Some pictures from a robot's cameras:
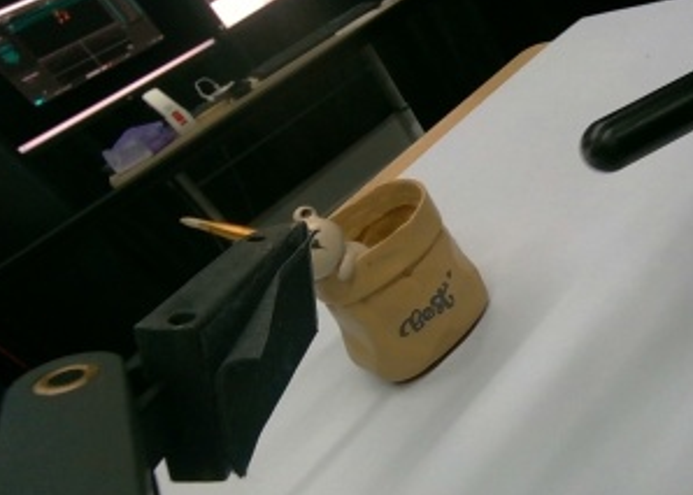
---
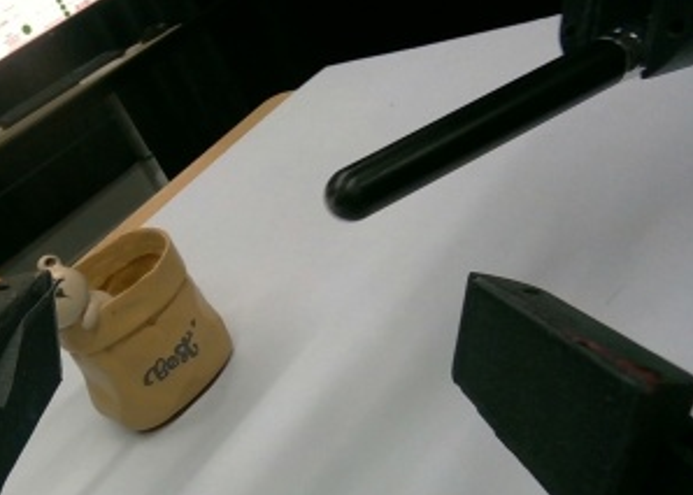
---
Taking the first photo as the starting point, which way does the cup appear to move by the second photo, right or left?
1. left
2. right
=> 1. left
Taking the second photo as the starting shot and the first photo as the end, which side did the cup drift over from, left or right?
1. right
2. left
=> 2. left
